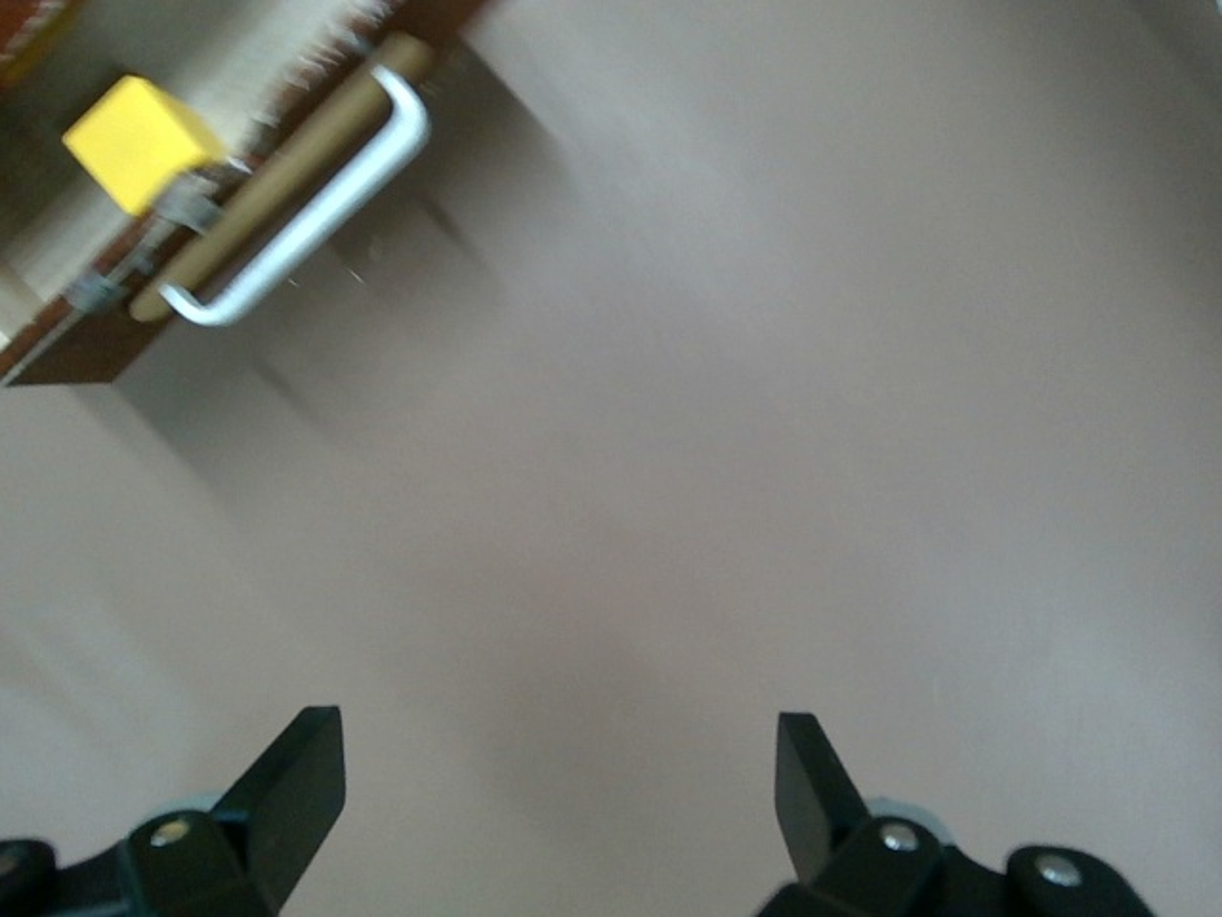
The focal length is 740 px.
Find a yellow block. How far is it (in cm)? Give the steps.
Pixel: (138, 138)
Endpoints: (102, 184), (186, 106)
Apparent span = √((186 - 102)² + (184 - 106)²) = 115 px
True span ≈ 5.9 cm
Distance from the camera = focal length × true span / apparent span = 740 × 5.9 / 115 = 38.0 cm
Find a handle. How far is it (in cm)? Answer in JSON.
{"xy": [396, 144], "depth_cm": 37.5}
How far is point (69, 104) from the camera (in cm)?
39.8
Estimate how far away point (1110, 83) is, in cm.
49.8
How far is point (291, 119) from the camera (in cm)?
34.9
